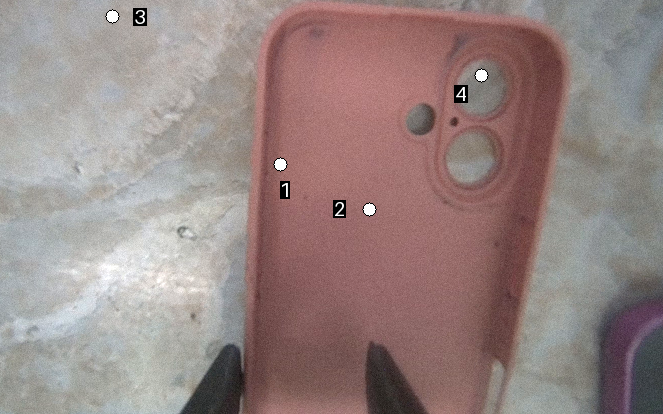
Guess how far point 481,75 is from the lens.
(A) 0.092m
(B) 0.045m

A

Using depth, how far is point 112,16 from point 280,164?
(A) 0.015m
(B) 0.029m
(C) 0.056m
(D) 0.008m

C

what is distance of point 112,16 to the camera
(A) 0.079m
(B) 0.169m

A

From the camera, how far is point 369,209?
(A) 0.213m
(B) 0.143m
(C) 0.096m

C

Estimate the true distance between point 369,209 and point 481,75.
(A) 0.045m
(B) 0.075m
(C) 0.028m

A

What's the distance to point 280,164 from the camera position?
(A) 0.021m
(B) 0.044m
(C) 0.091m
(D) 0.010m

C

